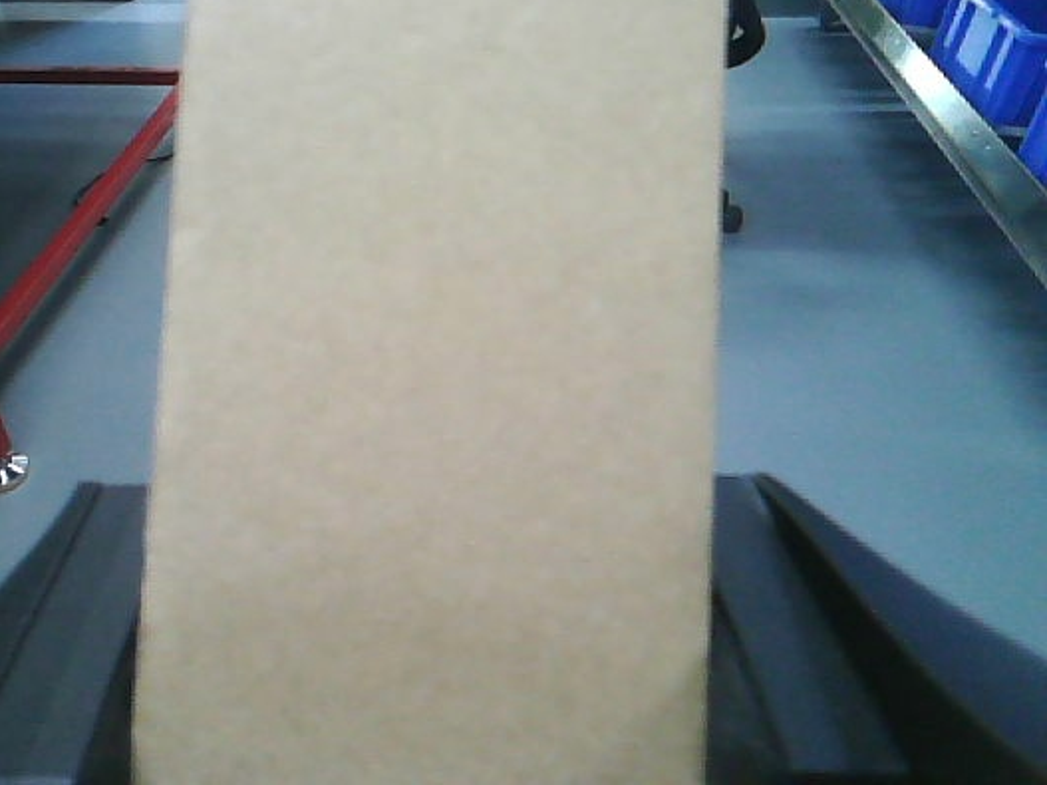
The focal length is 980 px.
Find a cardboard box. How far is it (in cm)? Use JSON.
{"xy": [444, 289], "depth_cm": 8.2}
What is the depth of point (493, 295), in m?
0.082
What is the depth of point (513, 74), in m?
0.085
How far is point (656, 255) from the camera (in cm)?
8.2
